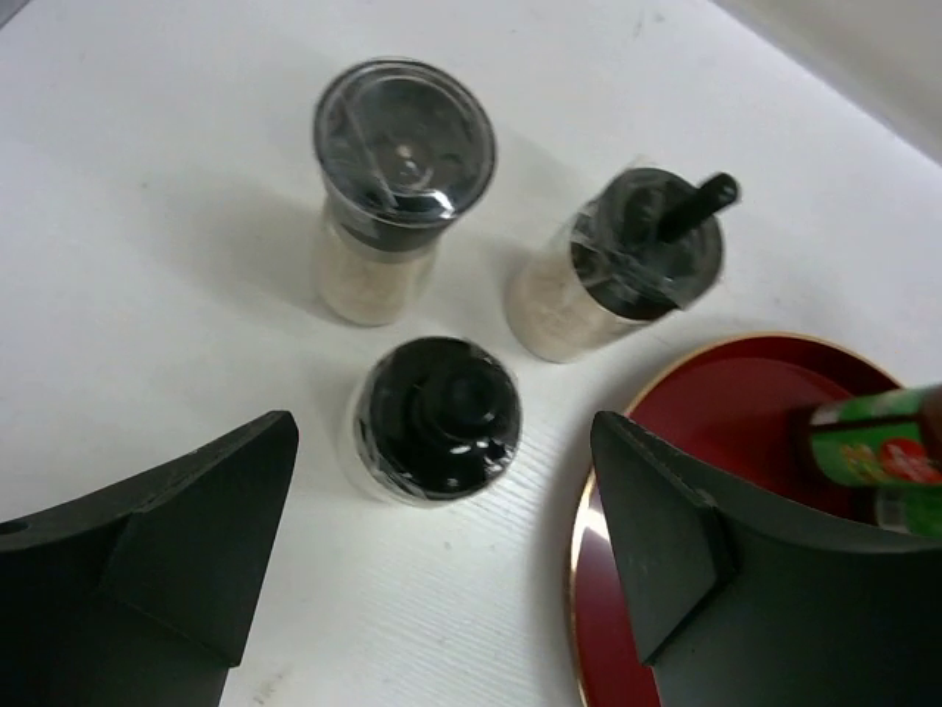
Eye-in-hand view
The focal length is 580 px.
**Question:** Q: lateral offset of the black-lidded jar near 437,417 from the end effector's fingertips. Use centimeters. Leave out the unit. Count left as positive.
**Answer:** 0.2

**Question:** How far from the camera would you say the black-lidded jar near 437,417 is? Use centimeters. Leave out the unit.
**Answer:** 17.2

